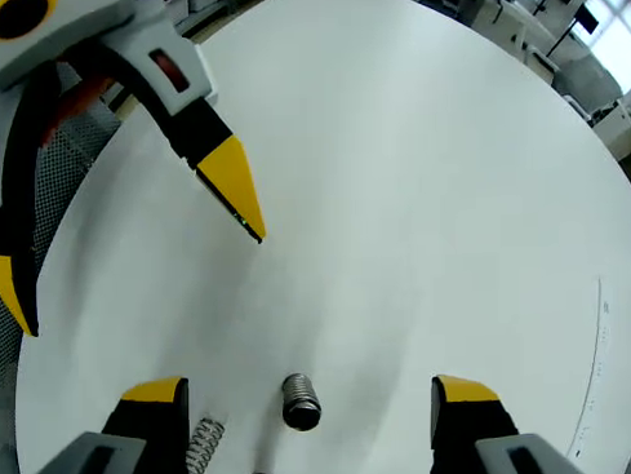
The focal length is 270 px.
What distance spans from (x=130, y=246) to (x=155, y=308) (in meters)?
0.049

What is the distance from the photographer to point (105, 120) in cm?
18.6

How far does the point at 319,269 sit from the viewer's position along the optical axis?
0.568ft

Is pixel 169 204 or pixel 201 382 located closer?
pixel 201 382

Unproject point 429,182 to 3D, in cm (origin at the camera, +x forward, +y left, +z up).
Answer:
(20.8, -9.3, 4.6)

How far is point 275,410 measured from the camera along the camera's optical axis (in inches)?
5.52

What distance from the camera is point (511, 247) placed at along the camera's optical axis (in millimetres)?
200

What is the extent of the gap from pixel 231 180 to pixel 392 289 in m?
0.123

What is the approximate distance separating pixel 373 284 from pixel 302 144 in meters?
0.119

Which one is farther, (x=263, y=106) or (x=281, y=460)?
(x=263, y=106)

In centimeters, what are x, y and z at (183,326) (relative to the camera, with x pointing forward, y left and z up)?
(15.0, 8.3, -5.5)

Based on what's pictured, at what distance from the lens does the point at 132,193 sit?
17.4cm

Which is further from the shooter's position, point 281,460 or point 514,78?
point 514,78

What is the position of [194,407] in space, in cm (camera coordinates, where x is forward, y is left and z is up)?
(13.3, 7.6, -10.5)

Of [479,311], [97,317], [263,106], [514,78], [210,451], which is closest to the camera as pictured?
[210,451]

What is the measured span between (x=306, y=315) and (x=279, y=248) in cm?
4.6

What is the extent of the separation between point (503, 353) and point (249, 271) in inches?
8.18

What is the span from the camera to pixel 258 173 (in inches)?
7.52

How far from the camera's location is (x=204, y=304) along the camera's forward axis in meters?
0.157

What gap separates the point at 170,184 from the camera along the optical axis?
0.180 m

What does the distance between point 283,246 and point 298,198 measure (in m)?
0.036

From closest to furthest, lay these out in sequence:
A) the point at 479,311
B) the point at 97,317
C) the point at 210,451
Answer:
1. the point at 210,451
2. the point at 97,317
3. the point at 479,311

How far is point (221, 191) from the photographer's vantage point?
0.363 feet
